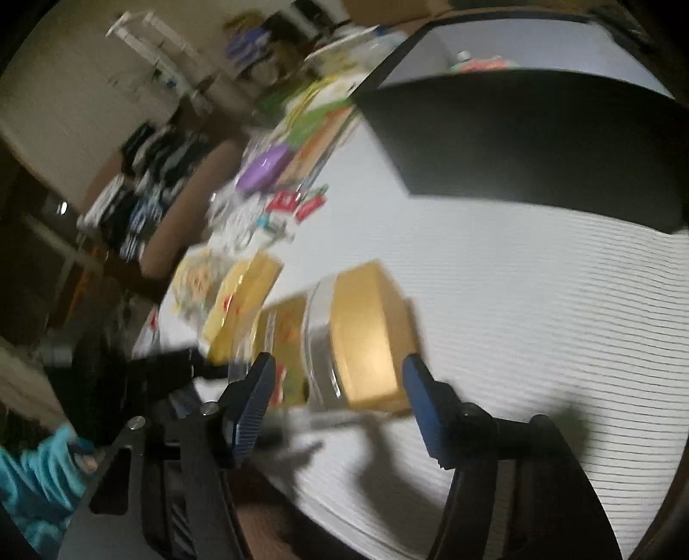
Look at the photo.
camera-nearest of pixel (x=222, y=445) and pixel (x=517, y=328) - pixel (x=222, y=445)
measured depth of pixel (x=522, y=277) - 16 centimeters
more remote of pixel (x=217, y=341) and pixel (x=401, y=337) - pixel (x=217, y=341)
